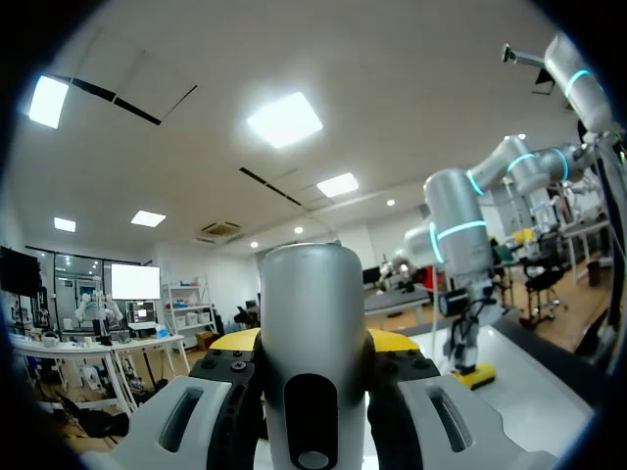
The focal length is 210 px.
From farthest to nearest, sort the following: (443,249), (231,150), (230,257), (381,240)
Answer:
(230,257) > (381,240) > (231,150) > (443,249)

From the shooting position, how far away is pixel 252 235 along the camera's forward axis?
16.096ft

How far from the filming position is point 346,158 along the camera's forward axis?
2.747 metres

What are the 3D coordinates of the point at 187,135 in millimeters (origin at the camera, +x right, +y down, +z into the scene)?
(-1331, -1088, 1601)

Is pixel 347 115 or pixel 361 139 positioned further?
pixel 361 139

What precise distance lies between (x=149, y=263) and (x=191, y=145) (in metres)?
3.798

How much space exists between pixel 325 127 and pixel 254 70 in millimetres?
1084

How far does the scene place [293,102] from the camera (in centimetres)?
155.3

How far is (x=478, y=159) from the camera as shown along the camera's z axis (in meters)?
2.966

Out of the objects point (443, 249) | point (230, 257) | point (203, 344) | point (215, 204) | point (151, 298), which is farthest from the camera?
point (230, 257)

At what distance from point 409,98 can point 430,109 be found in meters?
0.392

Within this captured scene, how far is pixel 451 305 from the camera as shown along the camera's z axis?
268 millimetres

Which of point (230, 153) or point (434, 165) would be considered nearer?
point (230, 153)

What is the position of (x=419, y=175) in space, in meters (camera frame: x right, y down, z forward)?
(1.970, -1.294, 3.551)

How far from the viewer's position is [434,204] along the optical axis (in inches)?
12.87

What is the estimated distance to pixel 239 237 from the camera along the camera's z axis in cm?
490.7

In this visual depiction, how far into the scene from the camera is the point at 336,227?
526.5 cm

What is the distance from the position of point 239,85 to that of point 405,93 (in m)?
1.624

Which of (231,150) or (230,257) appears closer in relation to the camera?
(231,150)

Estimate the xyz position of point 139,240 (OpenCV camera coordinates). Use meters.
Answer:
(-4.152, -0.044, 3.499)

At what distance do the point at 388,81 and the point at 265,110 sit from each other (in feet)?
3.960

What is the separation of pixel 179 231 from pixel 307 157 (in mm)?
3144

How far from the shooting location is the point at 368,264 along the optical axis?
4.817 meters
